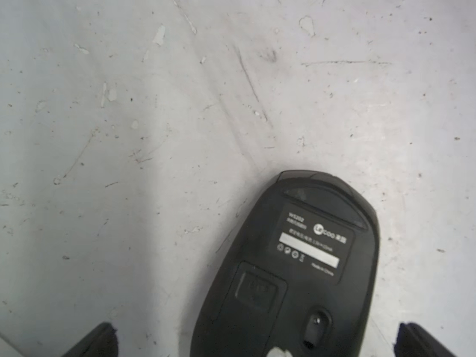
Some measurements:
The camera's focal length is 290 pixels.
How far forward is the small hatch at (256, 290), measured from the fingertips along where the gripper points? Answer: That'd be 2 cm.
